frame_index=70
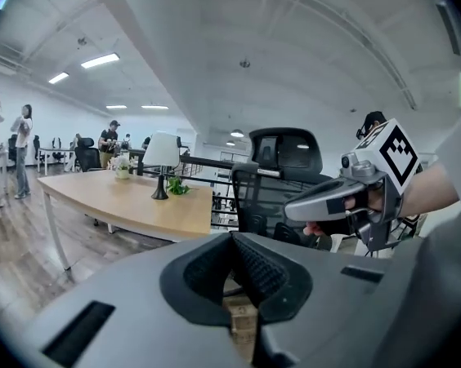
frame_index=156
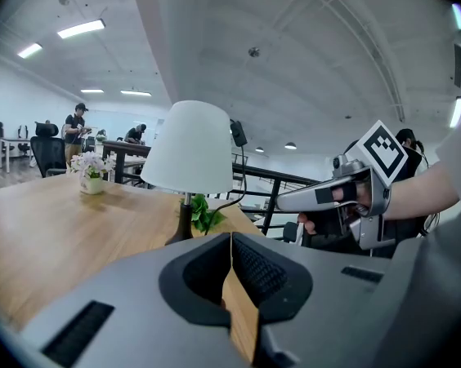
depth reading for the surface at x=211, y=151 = 225 mm
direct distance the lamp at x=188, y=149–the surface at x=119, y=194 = 633 mm
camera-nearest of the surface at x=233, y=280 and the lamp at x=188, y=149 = The lamp at x=188, y=149
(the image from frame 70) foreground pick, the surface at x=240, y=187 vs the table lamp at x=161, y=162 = The table lamp at x=161, y=162
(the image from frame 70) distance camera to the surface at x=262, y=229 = 659 mm
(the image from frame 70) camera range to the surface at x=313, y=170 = 409 mm
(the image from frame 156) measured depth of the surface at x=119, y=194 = 541 mm
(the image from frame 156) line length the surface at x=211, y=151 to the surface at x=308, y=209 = 186 mm
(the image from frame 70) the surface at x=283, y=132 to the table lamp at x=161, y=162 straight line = 581 mm
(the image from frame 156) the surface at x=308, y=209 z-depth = 146 mm
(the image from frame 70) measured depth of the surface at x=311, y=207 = 142 mm
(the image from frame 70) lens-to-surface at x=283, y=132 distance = 413 mm
